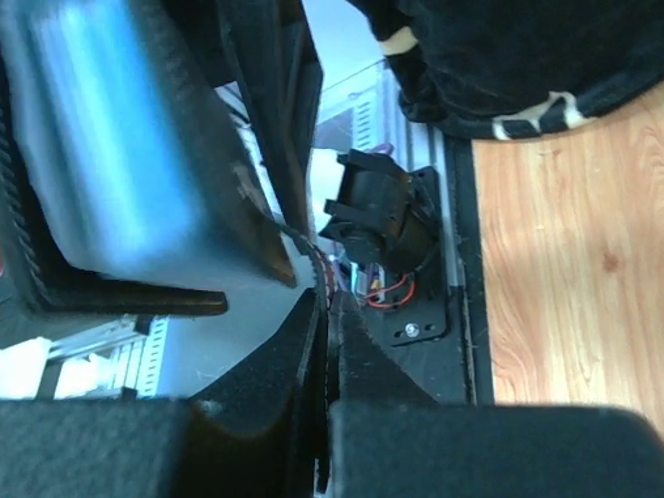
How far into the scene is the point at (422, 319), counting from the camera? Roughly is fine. 56 centimetres
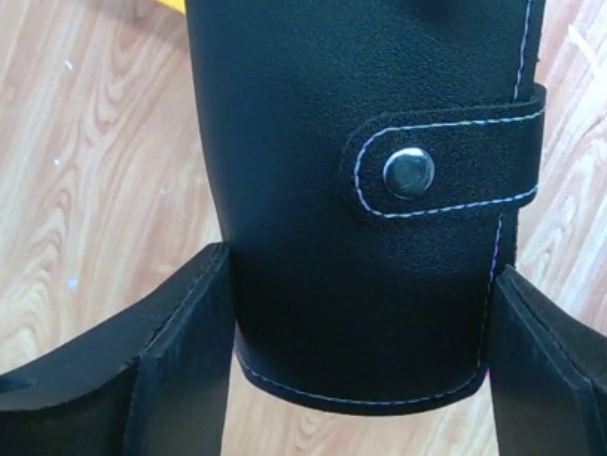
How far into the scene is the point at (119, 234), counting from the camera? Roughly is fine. 44 centimetres
